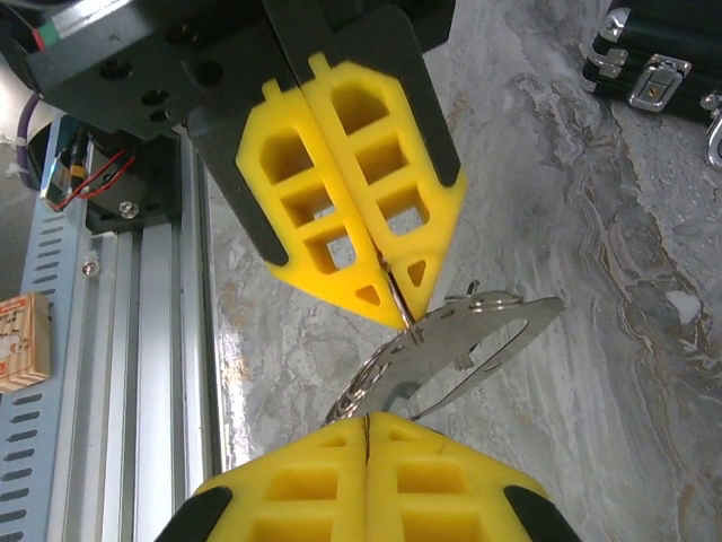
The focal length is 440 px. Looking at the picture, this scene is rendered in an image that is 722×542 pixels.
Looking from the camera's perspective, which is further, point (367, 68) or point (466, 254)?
point (466, 254)

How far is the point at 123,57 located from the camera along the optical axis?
0.089 metres

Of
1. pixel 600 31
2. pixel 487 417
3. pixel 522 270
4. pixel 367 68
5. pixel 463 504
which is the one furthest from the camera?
pixel 600 31

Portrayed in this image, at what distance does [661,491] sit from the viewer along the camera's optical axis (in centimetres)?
22.5

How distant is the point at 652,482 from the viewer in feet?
0.746

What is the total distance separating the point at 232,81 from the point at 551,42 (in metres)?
0.393

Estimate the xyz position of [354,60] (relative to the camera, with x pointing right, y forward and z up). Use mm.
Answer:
(-2, 89, 43)

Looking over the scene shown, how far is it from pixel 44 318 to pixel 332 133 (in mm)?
293

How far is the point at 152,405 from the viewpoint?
0.268 m

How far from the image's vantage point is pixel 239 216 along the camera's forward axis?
0.322 ft

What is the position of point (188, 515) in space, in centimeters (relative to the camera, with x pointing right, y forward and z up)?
(-2.3, 5.8, -3.2)

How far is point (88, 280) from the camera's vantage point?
1.023 feet

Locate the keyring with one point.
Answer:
[487,306]

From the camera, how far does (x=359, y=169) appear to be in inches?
3.79

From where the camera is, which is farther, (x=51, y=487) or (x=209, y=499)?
(x=51, y=487)

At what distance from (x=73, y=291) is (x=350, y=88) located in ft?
0.986

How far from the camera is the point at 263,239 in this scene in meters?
0.100

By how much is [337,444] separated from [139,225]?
304 millimetres
